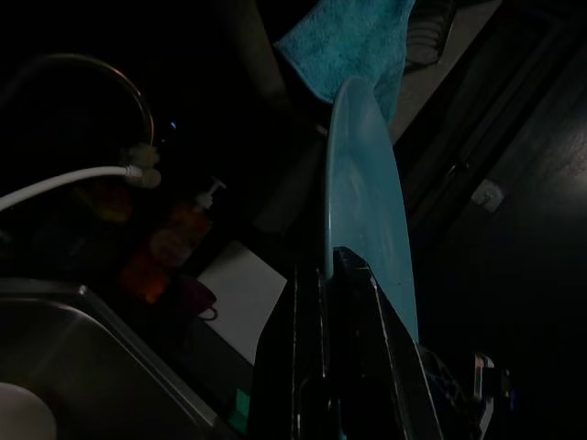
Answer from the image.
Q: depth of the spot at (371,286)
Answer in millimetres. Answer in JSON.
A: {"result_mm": 80}
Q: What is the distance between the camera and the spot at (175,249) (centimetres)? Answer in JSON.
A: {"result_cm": 68.6}
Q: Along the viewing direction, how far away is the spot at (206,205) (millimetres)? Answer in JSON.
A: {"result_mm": 717}
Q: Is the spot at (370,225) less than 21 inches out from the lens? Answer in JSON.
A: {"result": true}
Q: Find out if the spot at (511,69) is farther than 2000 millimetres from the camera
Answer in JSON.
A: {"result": false}
